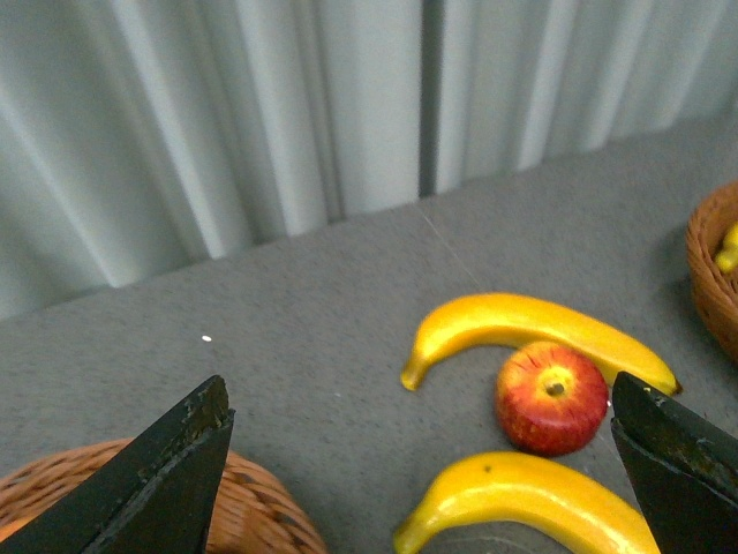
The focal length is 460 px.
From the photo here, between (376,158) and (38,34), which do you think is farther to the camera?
(376,158)

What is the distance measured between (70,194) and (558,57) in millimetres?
488

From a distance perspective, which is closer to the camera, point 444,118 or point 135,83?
point 135,83

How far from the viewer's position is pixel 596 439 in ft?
1.037

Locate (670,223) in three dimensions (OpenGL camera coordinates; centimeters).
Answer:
(31.3, 6.3, -47.3)

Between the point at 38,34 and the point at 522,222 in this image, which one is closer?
the point at 38,34

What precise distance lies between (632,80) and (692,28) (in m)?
0.077

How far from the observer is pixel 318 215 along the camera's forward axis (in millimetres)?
500

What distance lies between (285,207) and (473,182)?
22.8cm

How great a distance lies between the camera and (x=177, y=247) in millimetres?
488

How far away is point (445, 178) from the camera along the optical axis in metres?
0.534

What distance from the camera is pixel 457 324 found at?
1.174 ft

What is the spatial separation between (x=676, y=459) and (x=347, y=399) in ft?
0.924

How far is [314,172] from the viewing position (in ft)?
1.528

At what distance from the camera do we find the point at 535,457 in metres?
0.274

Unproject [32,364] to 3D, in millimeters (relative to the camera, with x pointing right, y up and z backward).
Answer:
(-284, -68, -386)

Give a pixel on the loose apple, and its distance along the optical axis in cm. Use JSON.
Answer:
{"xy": [551, 396], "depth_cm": 27.9}

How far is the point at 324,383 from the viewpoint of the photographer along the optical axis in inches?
14.09
